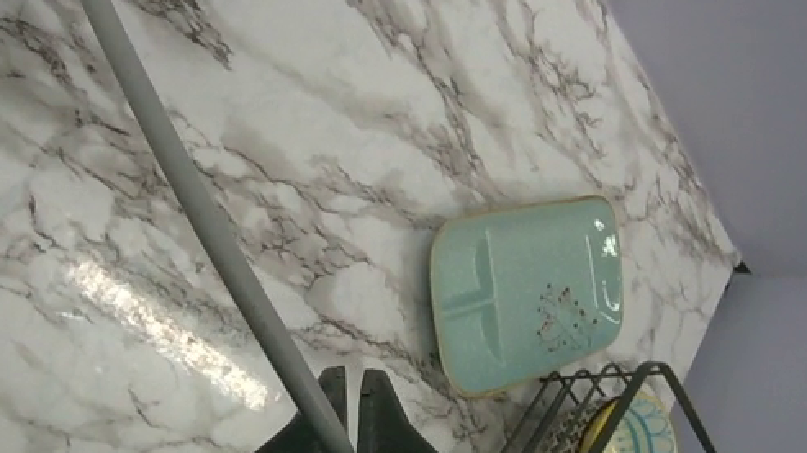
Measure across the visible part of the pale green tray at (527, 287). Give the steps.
Real span ≈ 13.3 cm
Opposite edges: (514, 210), (542, 374)
Span in pixels = √((542 - 514)² + (374 - 210)²) = 166 px
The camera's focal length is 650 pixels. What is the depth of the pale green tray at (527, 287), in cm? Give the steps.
Distance = focal length × real span / span in pixels = 650 × 13.3 / 166 = 52.1 cm
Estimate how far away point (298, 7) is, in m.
0.401
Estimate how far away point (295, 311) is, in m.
0.411
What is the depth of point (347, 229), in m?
0.431
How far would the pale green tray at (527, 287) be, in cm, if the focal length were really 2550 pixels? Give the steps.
Distance = focal length × real span / span in pixels = 2550 × 13.3 / 166 = 204.3 cm
